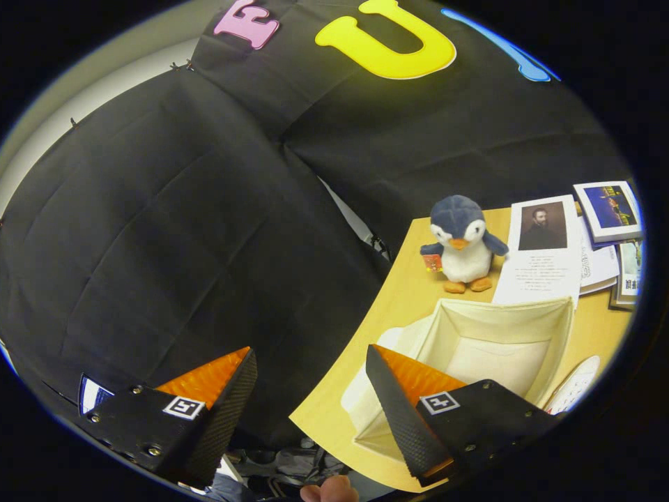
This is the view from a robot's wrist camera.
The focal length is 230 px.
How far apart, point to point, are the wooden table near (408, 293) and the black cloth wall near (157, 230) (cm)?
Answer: I'd say 78.9 centimetres.
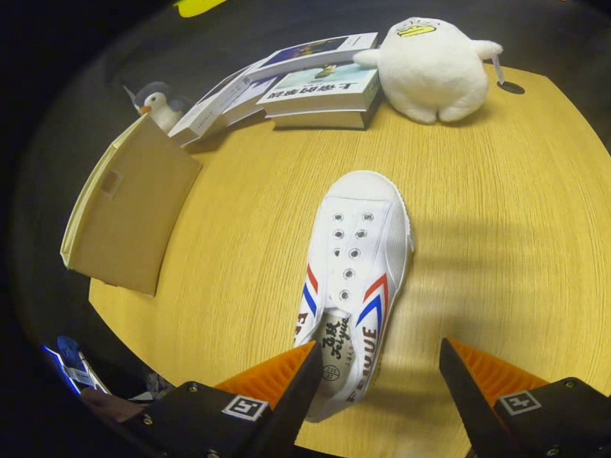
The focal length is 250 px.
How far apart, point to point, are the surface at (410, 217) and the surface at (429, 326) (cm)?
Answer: I'd say 12.3 centimetres.
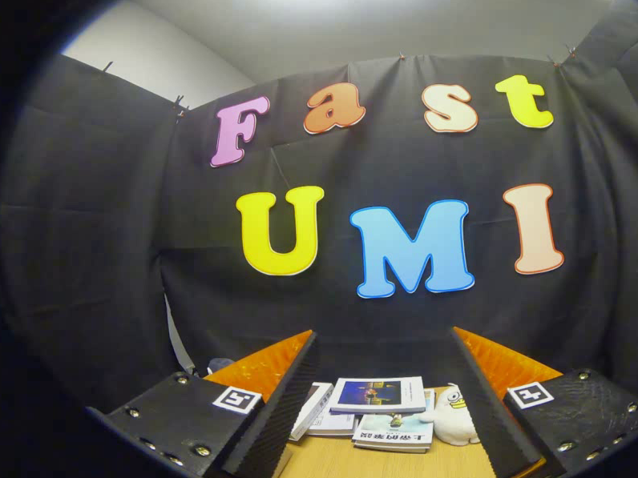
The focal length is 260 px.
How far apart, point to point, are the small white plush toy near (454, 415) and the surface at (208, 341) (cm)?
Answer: I'd say 102.8 centimetres.
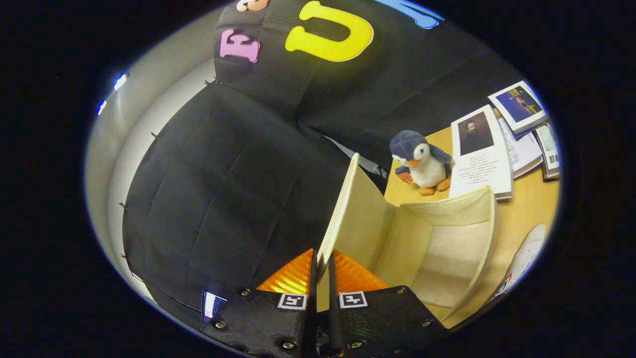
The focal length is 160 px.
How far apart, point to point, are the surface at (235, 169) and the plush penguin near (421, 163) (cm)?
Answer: I'd say 83.7 centimetres.
